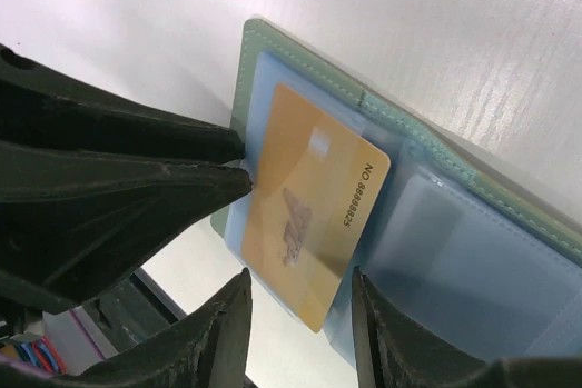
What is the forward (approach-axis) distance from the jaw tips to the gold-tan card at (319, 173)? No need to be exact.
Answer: 3 cm
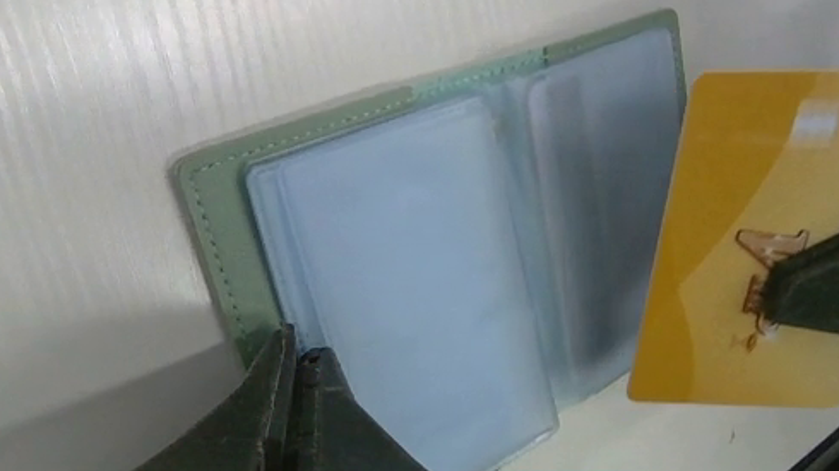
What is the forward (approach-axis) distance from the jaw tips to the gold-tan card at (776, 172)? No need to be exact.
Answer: 3 cm
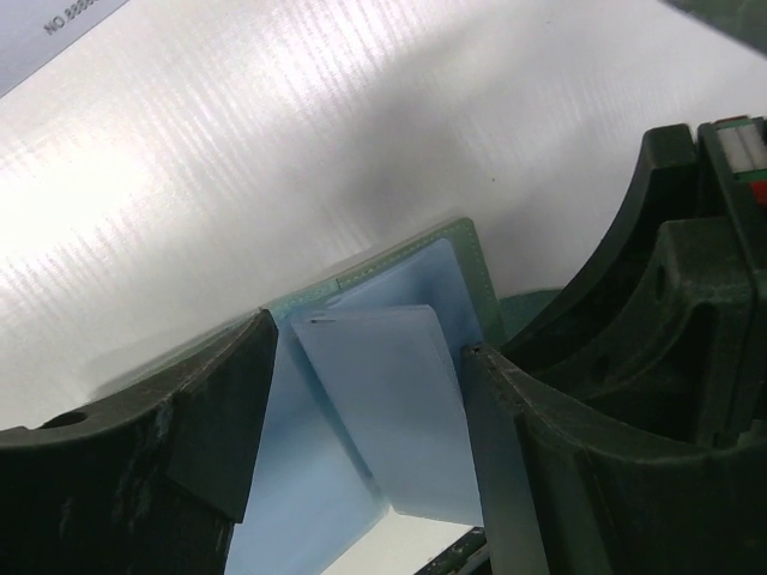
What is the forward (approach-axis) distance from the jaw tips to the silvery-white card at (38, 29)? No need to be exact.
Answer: 6 cm
